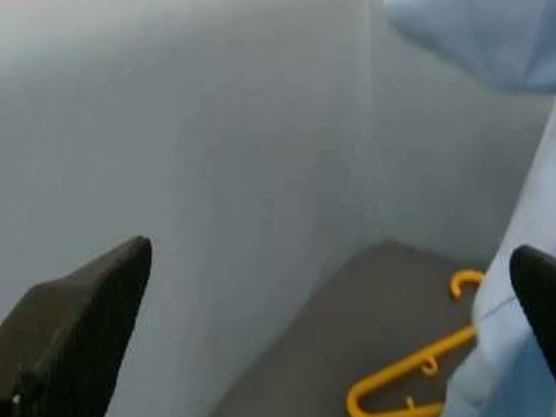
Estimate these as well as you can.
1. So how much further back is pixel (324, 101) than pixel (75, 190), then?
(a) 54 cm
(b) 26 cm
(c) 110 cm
(b) 26 cm
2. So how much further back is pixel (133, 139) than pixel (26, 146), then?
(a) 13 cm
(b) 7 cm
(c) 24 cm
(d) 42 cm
(b) 7 cm
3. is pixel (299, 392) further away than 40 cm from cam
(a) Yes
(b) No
(a) Yes
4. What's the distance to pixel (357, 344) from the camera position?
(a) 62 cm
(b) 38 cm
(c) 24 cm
(a) 62 cm
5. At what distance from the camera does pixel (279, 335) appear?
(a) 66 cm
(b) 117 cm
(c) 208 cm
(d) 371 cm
(a) 66 cm
